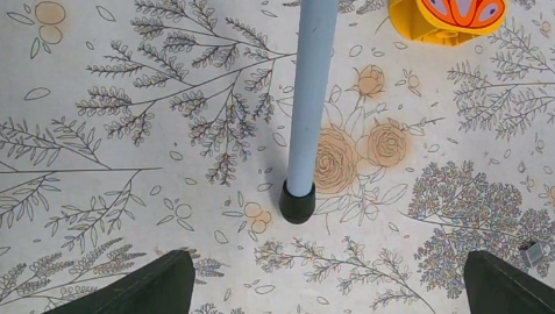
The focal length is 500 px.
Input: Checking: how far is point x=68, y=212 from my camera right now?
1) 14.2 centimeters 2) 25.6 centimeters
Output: 2) 25.6 centimeters
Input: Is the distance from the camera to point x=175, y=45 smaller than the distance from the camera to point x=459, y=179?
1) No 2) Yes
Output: 2) Yes
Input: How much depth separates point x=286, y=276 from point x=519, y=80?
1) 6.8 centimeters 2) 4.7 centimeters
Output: 2) 4.7 centimeters
